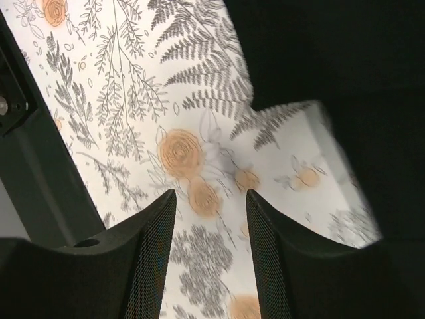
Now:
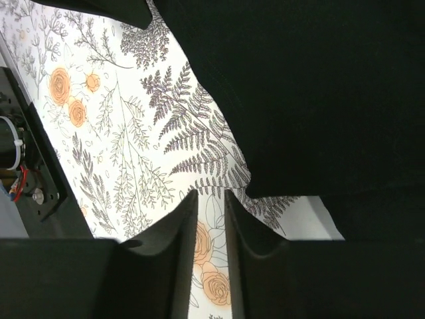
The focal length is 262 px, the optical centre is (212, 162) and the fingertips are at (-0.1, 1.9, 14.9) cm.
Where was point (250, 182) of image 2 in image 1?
[251, 96]
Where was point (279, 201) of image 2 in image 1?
[277, 115]
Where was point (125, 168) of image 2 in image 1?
[112, 77]
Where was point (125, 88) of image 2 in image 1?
out of view
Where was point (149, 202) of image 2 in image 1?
[138, 114]
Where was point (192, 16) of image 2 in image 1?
out of view
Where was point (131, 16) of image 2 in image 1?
out of view
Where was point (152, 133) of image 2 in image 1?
[148, 39]
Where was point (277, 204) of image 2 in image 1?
[275, 118]
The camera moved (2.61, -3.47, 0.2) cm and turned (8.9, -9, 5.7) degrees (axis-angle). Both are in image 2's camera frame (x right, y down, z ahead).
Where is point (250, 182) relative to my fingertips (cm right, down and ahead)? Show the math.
In image 1: (251, 96)
Lens distortion: small
Without the rotation = (251, 96) rotated by (-8.9, 9, -5.7) degrees = (288, 131)
Parallax in y = 131 − 182 = -51 px
Pixels from centre = 131 − 162 = -31 px
Depth = (focal length × move down − pixels from centre × move ahead) ÷ parallax = (262 × (-3.47) − (-31) × 0.2) ÷ (-51) = (-909.14 − (-6.2)) ÷ (-51) = -902.94 ÷ (-51) = 17.7 cm
Right of the camera = (x − centre x) × depth ÷ focal length = (250 − 212) × 17.7 ÷ 262 = 2.6 cm
Down from the camera = (y − centre y) × depth ÷ focal length = (182 − 162) × 17.7 ÷ 262 = 1.4 cm
From the fingertips = (right, down, depth) − fingertips = (2.6, 1.4, 17.7) − (-0.1, 1.9, 14.9) = (2.7, -0.5, 2.8) cm
Between the fingers? no
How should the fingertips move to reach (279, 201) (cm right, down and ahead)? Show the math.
In image 1: (277, 115)
Lens distortion: small
Without the rotation = (277, 115) rotated by (-8.9, 9, -5.7) degrees = (318, 146)
Parallax in y = 146 − 201 = -55 px
Pixels from centre = 146 − 162 = -16 px
Depth = (focal length × move down − pixels from centre × move ahead) ÷ parallax = (262 × (-3.47) − (-16) × 0.2) ÷ (-55) = (-909.14 − (-3.2)) ÷ (-55) = -905.94 ÷ (-55) = 16.5 cm
Right of the camera = (x − centre x) × depth ÷ focal length = (279 − 212) × 16.5 ÷ 262 = 4.2 cm
Down from the camera = (y − centre y) × depth ÷ focal length = (201 − 162) × 16.5 ÷ 262 = 2.5 cm
From the fingertips = (right, down, depth) − fingertips = (4.2, 2.5, 16.5) − (-0.1, 1.9, 14.9) = (4.3, 0.6, 1.6) cm
Between the fingers? maybe
